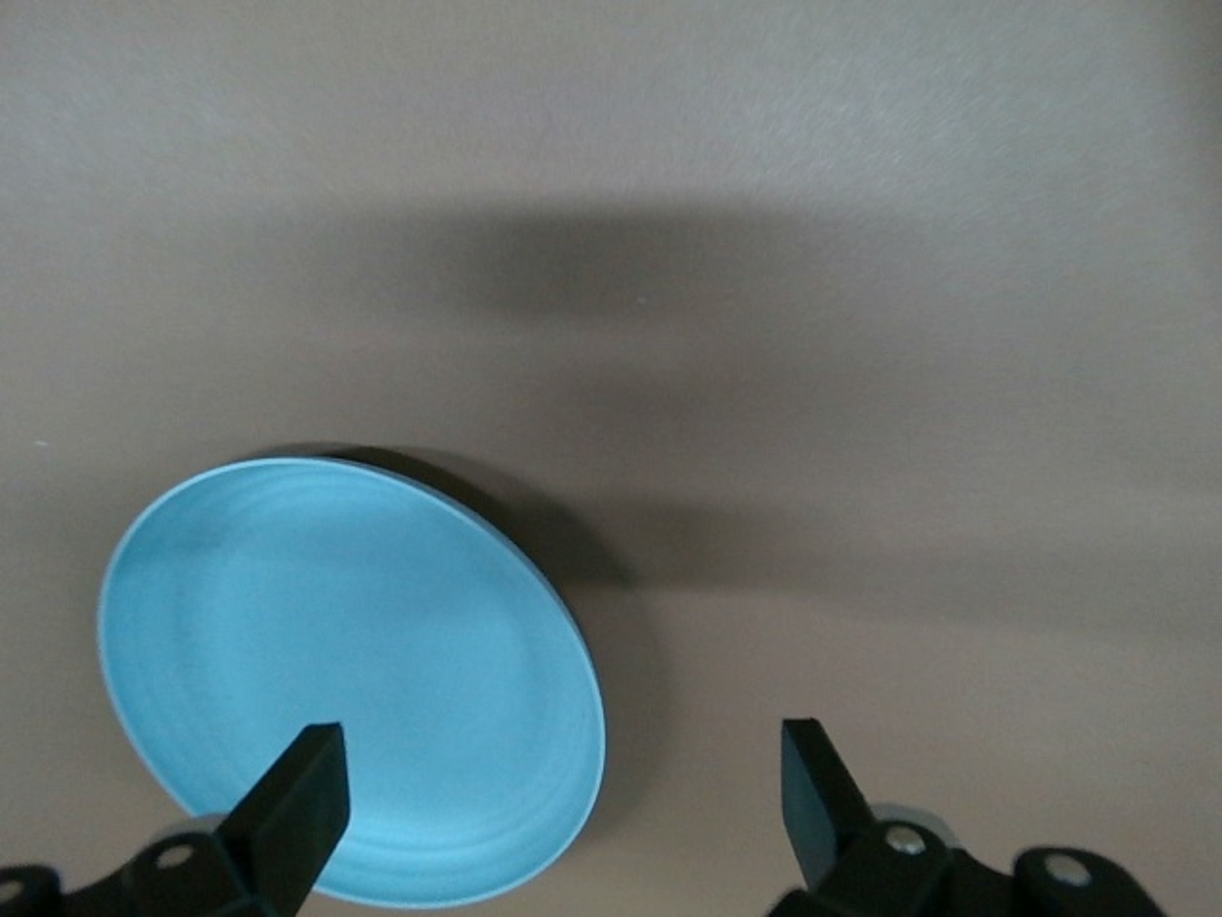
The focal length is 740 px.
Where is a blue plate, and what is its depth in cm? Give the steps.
Position in the image: (287, 593)
Endpoints: (125, 538), (588, 814)
Span in pixels = sqrt((588 - 125)^2 + (814 - 538)^2) = 539 px
Physical span: about 20.4 cm
Distance from the camera = focal length * physical span / span in pixels = 740 * 20.4 / 539 = 28.0 cm
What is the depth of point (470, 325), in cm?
24.7
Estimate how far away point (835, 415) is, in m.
0.237
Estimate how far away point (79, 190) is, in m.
0.253
